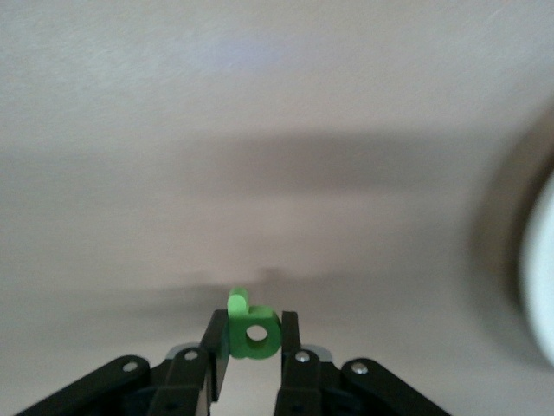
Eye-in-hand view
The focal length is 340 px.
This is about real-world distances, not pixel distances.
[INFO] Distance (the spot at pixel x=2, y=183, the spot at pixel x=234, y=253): 123 millimetres
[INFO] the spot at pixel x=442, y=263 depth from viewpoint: 192 millimetres
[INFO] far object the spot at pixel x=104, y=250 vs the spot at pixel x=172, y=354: The spot at pixel x=104, y=250
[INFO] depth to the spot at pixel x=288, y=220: 181 millimetres
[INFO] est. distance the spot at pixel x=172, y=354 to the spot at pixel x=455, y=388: 190 millimetres
